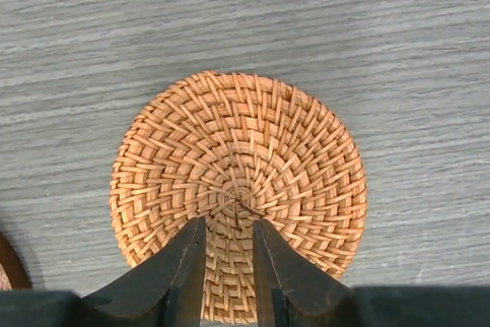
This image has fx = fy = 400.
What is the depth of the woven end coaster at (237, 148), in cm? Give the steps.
True span ≈ 9.6 cm
Edges: (136, 119), (344, 269)
Span in the image = √((344 − 136)² + (269 − 119)²) = 256 px
Distance = focal length × true span ÷ span in the image = 400 × 9.6 ÷ 256 = 15.0 cm
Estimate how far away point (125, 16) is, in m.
0.149
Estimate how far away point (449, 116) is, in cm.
15.3
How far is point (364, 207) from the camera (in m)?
0.148
